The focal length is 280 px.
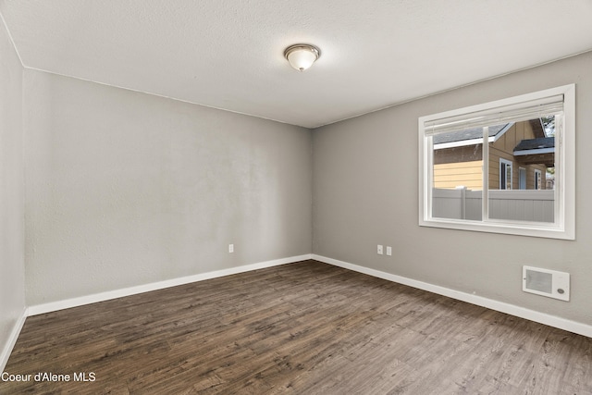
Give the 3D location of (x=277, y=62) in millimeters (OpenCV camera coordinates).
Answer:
(-179, -1275, 2650)

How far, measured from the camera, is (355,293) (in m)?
3.43

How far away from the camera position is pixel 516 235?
282 centimetres

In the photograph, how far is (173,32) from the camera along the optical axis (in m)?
2.16

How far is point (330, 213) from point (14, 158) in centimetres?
394

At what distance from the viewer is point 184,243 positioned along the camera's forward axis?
12.4ft

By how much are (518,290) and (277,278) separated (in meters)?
2.78

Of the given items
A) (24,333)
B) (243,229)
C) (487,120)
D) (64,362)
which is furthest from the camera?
(243,229)

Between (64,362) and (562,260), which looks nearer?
(64,362)

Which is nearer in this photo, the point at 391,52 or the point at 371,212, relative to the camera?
the point at 391,52

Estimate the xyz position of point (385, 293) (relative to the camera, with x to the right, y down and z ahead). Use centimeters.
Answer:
(109, 117, 342)

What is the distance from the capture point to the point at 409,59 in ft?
8.50

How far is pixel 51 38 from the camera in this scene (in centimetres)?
225

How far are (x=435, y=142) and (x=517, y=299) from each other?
197 cm

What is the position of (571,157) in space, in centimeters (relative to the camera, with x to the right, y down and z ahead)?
(243, -35, 248)

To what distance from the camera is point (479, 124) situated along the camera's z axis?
3123 mm

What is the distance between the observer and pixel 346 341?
2.32 metres

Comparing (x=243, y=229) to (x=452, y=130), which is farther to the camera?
(x=243, y=229)

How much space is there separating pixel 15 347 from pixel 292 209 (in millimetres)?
3654

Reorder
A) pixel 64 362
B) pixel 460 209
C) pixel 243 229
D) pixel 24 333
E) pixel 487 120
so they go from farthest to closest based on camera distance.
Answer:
pixel 243 229
pixel 460 209
pixel 487 120
pixel 24 333
pixel 64 362

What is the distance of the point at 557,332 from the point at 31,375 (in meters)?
4.09

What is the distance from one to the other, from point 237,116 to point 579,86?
12.6 ft

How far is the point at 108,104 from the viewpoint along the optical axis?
3205mm
